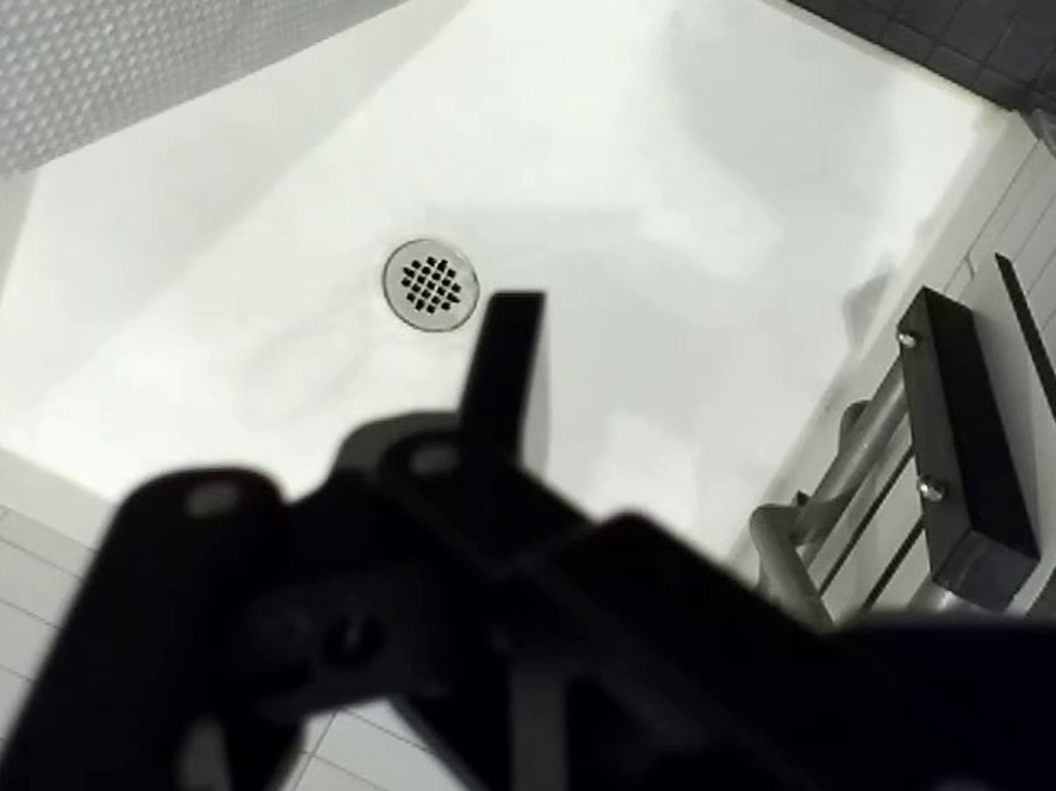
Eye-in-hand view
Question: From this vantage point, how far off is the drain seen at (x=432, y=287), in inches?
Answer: ~58.5 in

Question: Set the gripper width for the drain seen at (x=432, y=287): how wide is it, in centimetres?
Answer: ~12.1 cm

